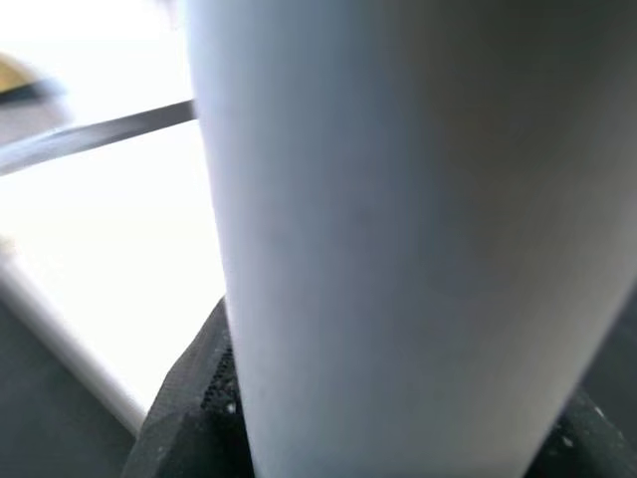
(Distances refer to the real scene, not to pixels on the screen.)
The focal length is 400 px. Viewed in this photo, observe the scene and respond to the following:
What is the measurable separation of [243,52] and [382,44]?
0.015 m

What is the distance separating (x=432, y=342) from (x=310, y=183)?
2.6cm

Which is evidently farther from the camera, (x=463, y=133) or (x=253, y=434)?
(x=253, y=434)

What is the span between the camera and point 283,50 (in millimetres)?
42

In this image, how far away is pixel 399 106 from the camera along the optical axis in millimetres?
41

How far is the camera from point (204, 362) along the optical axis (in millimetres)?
63

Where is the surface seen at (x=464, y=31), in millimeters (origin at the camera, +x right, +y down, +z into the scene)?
(14, -19, 38)

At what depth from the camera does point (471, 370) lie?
54 millimetres

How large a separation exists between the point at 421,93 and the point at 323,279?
0.024 m

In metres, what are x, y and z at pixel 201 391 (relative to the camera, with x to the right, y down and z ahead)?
(-0.018, 0.023, 0.060)

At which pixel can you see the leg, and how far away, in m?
(398,239), 0.047 m

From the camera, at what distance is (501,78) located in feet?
0.130

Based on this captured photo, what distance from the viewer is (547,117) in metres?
0.041

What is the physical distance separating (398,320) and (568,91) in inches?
1.24

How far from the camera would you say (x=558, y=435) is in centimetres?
6.3

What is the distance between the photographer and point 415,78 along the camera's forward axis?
0.131 ft
